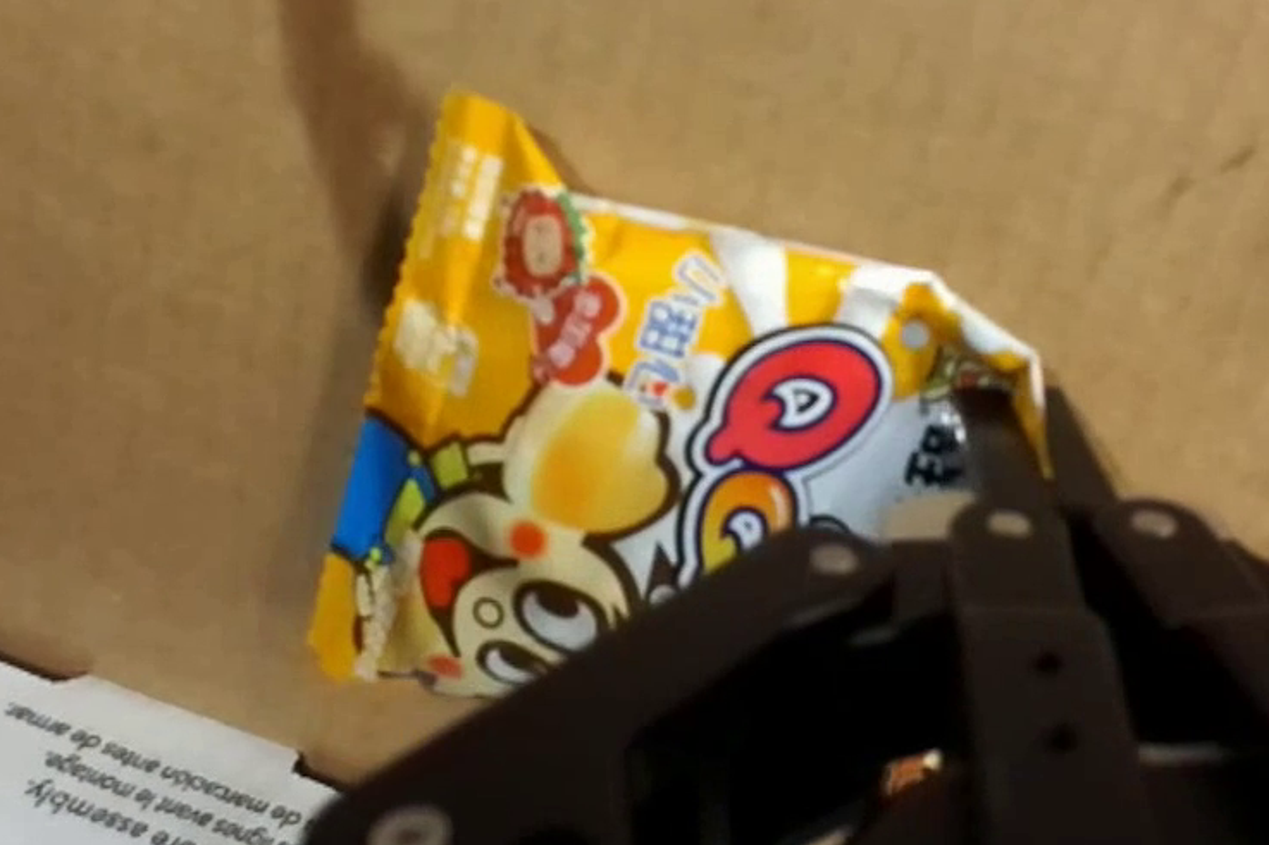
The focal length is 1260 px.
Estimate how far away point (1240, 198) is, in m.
0.162
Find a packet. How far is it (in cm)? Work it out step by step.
Pixel: (663, 382)
Endpoints: (372, 377), (883, 517)
Size in pixels = √((883 − 372)² + (517 − 377)²) = 530 px
Real size ≈ 7.2 cm
Depth = focal length × real size ÷ size in pixels = 1260 × 7.2 ÷ 530 = 17.1 cm
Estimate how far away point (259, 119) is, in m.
0.184
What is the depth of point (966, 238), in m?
0.170
